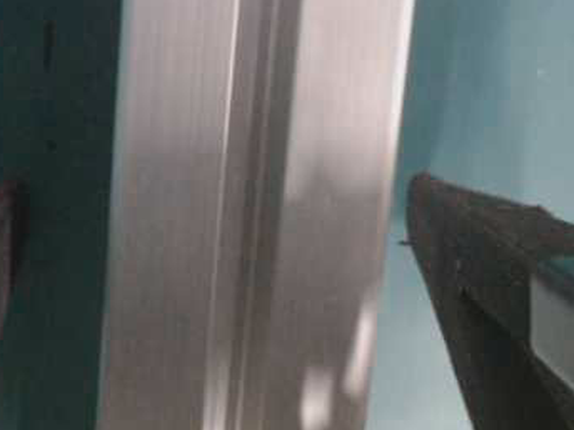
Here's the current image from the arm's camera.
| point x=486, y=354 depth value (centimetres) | 13.9 |
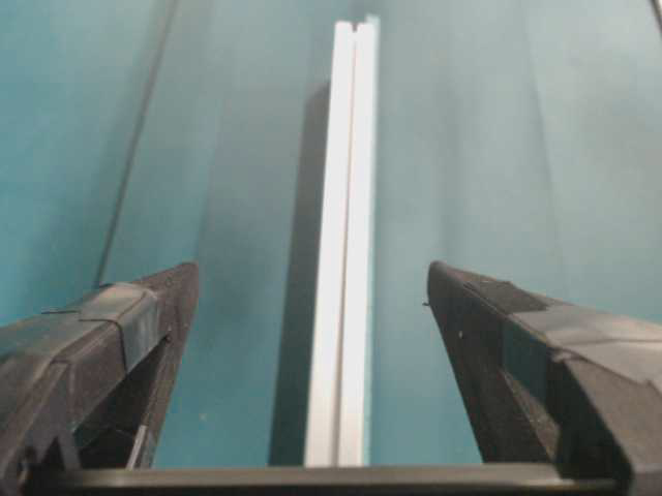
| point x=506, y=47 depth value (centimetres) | 63.1 |
